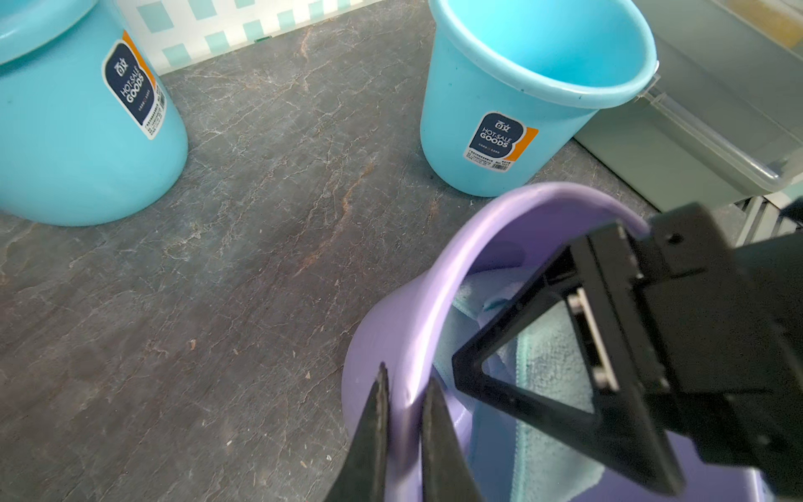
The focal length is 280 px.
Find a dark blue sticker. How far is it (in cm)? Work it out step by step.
Location: (500, 131)
Opposite edges: (488, 156), (507, 117)
Size in pixels = √((507 - 488)² + (156 - 117)²) = 43 px
True size ≈ 4.2 cm
Distance from the camera = focal length · true size / size in pixels = 280 · 4.2 / 43 = 27.3 cm
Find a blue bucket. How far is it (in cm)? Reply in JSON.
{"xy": [553, 55], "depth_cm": 33.0}
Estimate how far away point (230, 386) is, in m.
0.257
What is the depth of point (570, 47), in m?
0.316
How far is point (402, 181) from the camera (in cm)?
37.7
